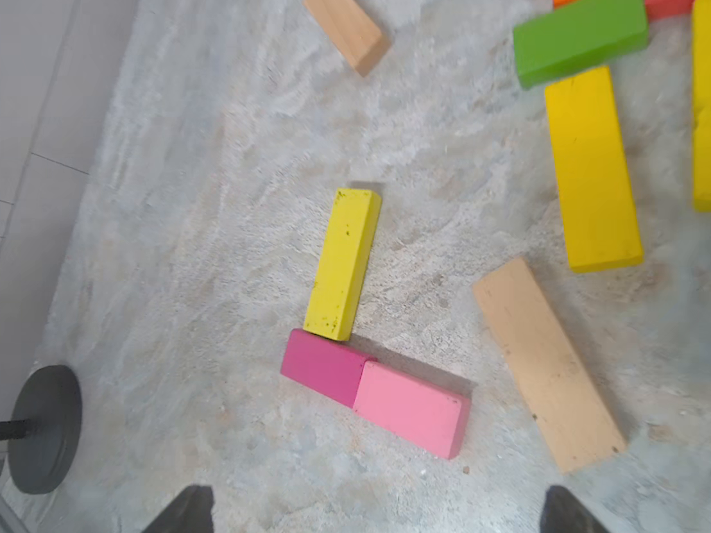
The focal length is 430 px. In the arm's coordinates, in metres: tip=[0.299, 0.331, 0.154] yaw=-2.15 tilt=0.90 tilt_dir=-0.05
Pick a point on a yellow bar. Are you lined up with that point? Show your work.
Yellow bar: pixel (585, 134)
Going straight down, the gripper lands at: (530, 443)
Gap right in the image ≈ 0.043 m
Gap up in the image ≈ 0.134 m
Image right, in the arm's axes = (cos(yaw), sin(yaw)) = (cos(-2.15), sin(-2.15)) = (-0.547, -0.837)
Image up, in the arm's axes = (-sin(yaw), cos(yaw)) = (0.837, -0.547)
Move = gap right × image right + gap up × image up = 0.043 × (-0.547, -0.837) + 0.134 × (0.837, -0.547) = (0.089, -0.109) m
Goal = tip + move = (0.299, 0.331) + (0.089, -0.109) = (0.388, 0.222) m
Distance to move = √(0.089² + (-0.109)²) = 0.141 m
Lined up (within 0.02 m)? 0.141 ≥ 0.02, so no
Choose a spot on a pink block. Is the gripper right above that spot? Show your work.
Pink block: pixel (410, 406)
Going straight down, the gripper lands at: (530, 443)
Gap right in the image ≈ -0.056 m
Gap up in the image ≈ 0.015 m
Image right, in the arm's axes = (cos(yaw), sin(yaw)) = (cos(-2.15), sin(-2.15)) = (-0.547, -0.837)
Image up, in the arm's axes = (-sin(yaw), cos(yaw)) = (0.837, -0.547)
Move = gap right × image right + gap up × image up = -0.056 × (-0.547, -0.837) + 0.015 × (0.837, -0.547) = (0.043, 0.039) m
Goal = tip + move = (0.299, 0.331) + (0.043, 0.039) = (0.342, 0.370) m
Distance to move = √(0.043² + 0.039²) = 0.058 m
Lined up (within 0.02 m)? 0.058 ≥ 0.02, so no
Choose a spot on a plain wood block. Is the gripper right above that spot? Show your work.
Plain wood block: pixel (585, 439)
Going straight down, the gripper lands at: (530, 443)
Gap right in the image ≈ 0.027 m
Gap up in the image ≈ 0.004 m
Image right, in the arm's axes = (cos(yaw), sin(yaw)) = (cos(-2.15), sin(-2.15)) = (-0.547, -0.837)
Image up, in the arm's axes = (-sin(yaw), cos(yaw)) = (0.837, -0.547)
Move = gap right × image right + gap up × image up = 0.027 × (-0.547, -0.837) + 0.004 × (0.837, -0.547) = (-0.011, -0.025) m
Goal = tip + move = (0.299, 0.331) + (-0.011, -0.025) = (0.288, 0.306) m
Distance to move = √((-0.011)² + (-0.025)²) = 0.027 m
Lined up (within 0.02 m)? 0.027 ≥ 0.02, so no
